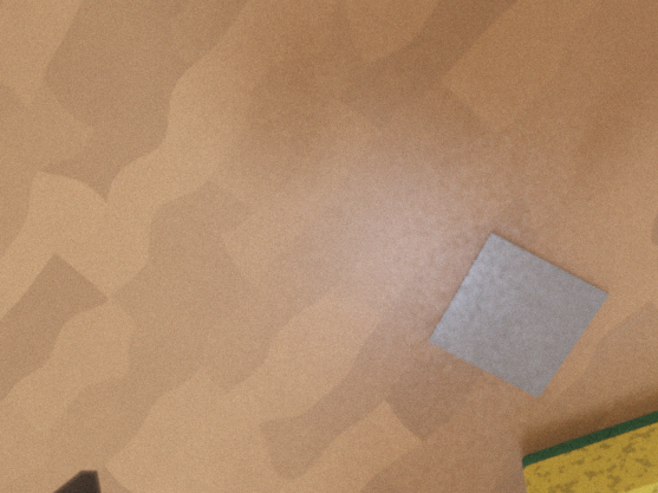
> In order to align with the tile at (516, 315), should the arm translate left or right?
Right, no doubt.
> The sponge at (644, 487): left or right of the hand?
It's right for the sponge at (644, 487).
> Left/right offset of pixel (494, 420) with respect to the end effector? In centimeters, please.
That's 4.1 cm to the right.
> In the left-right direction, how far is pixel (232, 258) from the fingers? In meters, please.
0.059 m to the left, roughly.
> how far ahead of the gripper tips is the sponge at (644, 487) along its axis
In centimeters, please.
Looks like 7.7 cm.
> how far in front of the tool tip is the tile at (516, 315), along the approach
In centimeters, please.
Close to 11.6 cm.
